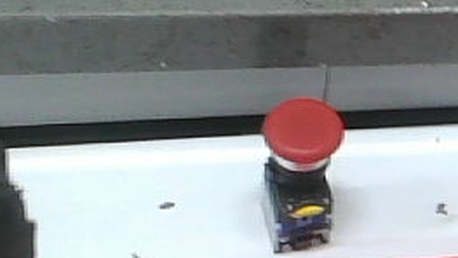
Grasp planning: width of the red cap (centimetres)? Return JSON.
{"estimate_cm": 3.8}
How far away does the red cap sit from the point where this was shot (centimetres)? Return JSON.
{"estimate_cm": 40.2}
